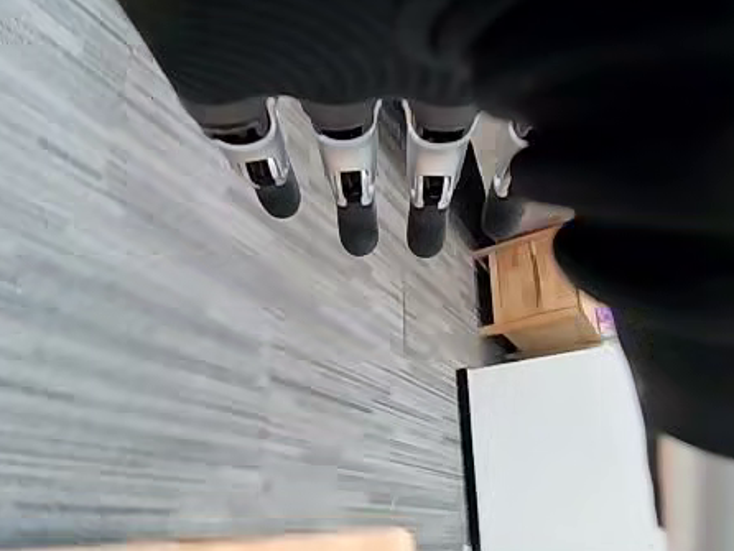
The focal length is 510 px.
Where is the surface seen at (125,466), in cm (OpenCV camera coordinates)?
(-30.2, 24.2, 65.5)

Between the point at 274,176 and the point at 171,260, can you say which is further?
the point at 171,260

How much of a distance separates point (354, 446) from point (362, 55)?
1.050 metres

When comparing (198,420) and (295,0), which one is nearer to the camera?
(295,0)

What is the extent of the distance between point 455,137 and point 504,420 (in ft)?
5.031

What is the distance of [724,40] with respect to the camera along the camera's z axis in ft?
0.153

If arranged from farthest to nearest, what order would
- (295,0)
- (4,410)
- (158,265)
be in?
(158,265) > (4,410) > (295,0)

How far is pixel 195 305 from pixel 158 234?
0.115 meters

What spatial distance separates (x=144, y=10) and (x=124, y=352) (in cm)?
68.6

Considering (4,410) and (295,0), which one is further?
(4,410)

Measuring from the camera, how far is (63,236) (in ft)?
2.135

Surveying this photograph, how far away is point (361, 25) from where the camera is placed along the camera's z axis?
0.068 metres

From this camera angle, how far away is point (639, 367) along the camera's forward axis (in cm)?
7.5

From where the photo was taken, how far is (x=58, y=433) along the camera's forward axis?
0.595 m

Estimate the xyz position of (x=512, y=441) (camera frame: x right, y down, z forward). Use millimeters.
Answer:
(437, 499, 1483)

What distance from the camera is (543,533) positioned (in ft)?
4.327

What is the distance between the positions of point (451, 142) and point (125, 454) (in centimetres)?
67.4

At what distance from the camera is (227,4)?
0.071 m

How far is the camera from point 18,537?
53.6 cm

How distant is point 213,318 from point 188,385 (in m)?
0.113

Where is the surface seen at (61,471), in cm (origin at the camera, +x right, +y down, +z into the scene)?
(-34.1, 22.1, 58.9)

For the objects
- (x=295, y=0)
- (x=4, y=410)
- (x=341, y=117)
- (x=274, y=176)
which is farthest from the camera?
(x=4, y=410)

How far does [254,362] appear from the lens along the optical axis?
2.879ft
